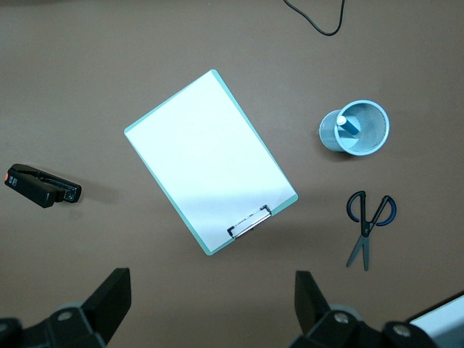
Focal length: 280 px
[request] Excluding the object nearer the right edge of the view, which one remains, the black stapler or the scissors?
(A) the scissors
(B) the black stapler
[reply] B
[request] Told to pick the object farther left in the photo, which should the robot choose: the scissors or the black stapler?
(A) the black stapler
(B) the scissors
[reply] A
